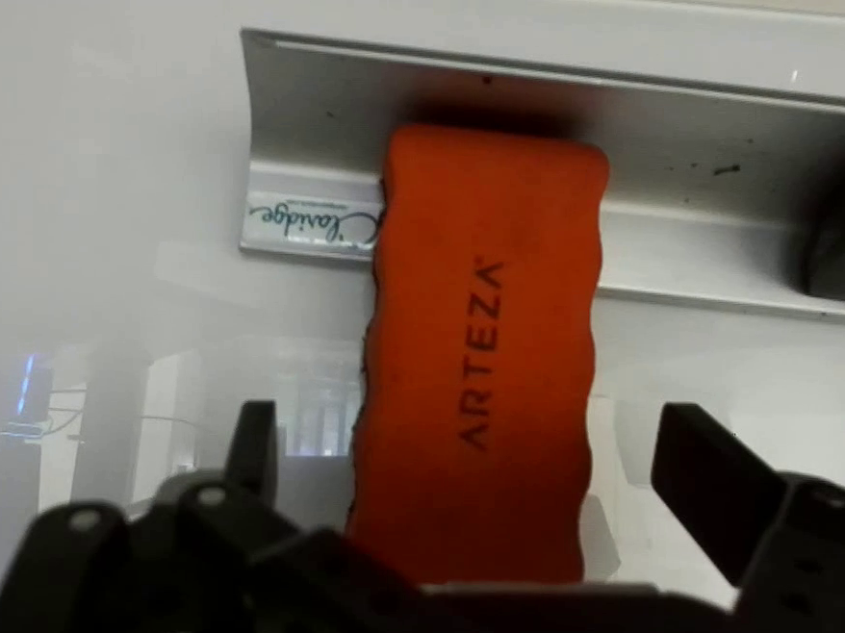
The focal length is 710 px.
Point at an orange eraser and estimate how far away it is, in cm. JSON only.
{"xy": [473, 450], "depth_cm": 16.3}
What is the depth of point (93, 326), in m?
0.20
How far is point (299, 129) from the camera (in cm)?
18.1
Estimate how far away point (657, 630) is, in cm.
8.9
